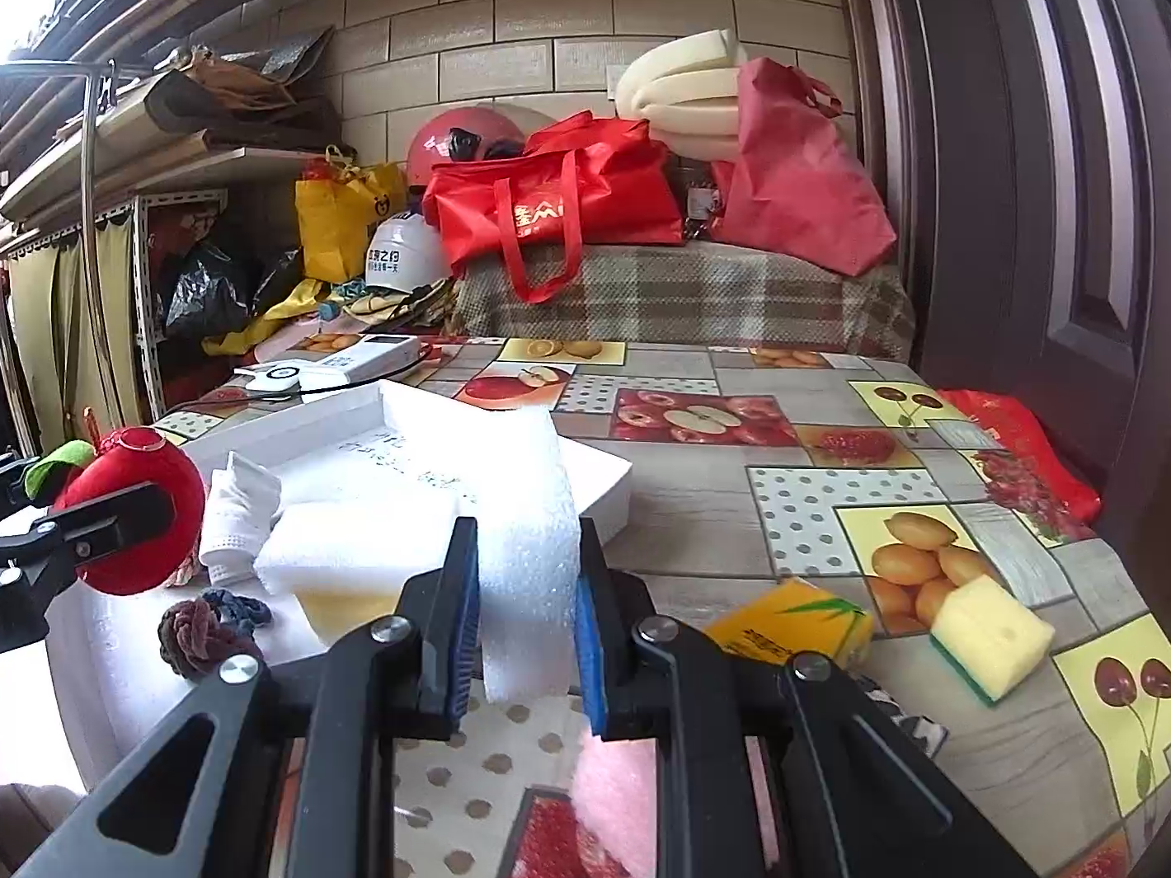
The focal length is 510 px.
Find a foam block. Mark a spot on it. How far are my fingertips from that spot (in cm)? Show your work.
Where the fingertips would meet: pixel (527, 540), depth ≈ 12.9 cm
Foam block: pixel (527, 510), depth ≈ 10.2 cm
Ahead = object depth - fingertip depth = 10.2 - 12.9 = -2.7 cm
Right of the fingertips ≈ 0.0 cm
Down from the fingertips ≈ -1.4 cm
Distance = sqrt(ahead^2 + right^2 + down^2) = sqrt((-2.7)^2 + 0.0^2 + (-1.4)^2) = 3.0 cm
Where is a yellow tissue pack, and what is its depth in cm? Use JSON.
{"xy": [797, 614], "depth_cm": 17.2}
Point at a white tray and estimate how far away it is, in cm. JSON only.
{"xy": [353, 439], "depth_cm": 41.1}
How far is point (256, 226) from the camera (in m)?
1.160
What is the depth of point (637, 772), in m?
0.112
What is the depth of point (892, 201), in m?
0.664
